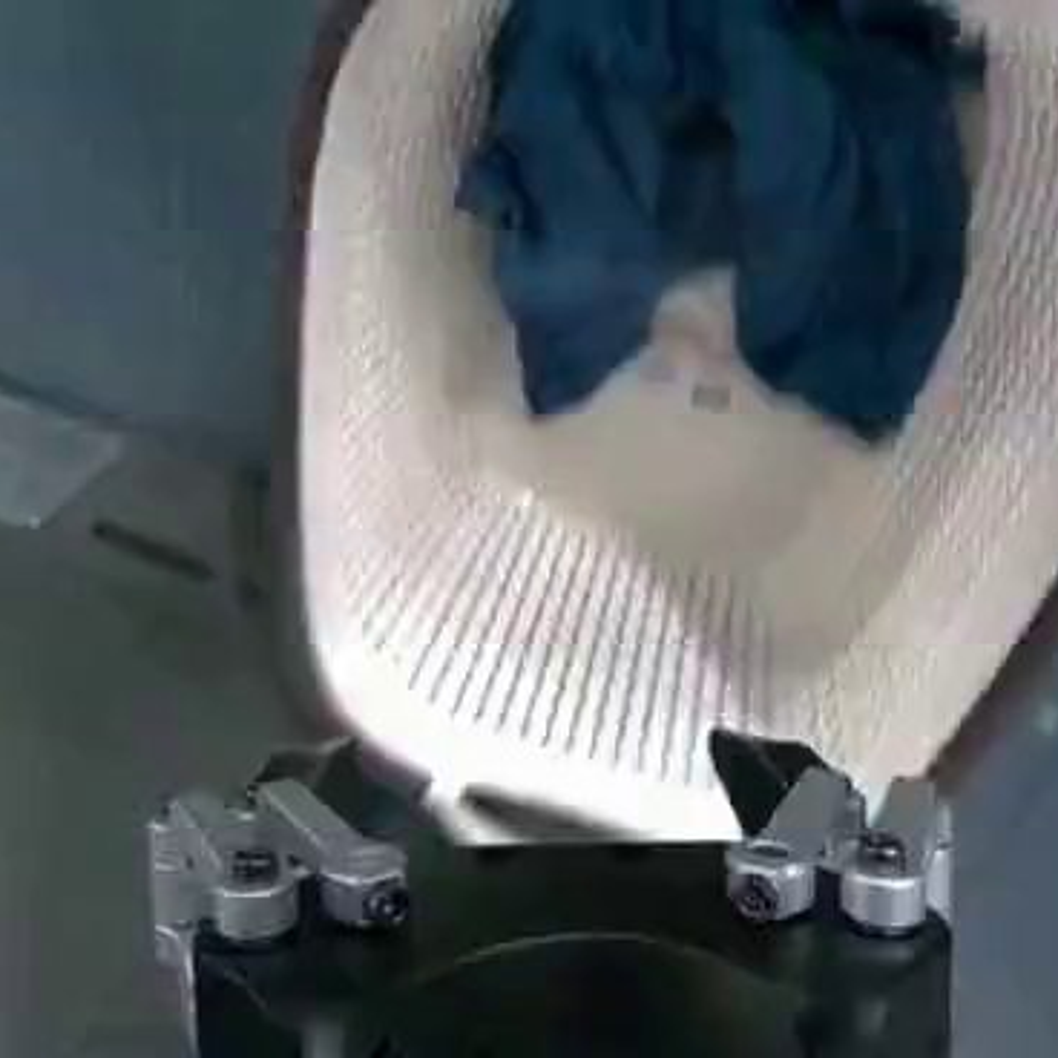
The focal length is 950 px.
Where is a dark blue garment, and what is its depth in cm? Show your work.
Position in the image: (720, 130)
Edges: (461, 187), (965, 225)
Apparent span = √((965 − 461)² + (225 − 187)²) = 505 px
Real span ≈ 21.4 cm
Distance = focal length × real span / apparent span = 950 × 21.4 / 505 = 40.3 cm
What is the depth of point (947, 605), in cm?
40.2
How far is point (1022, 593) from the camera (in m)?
0.341
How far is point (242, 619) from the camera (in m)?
0.549
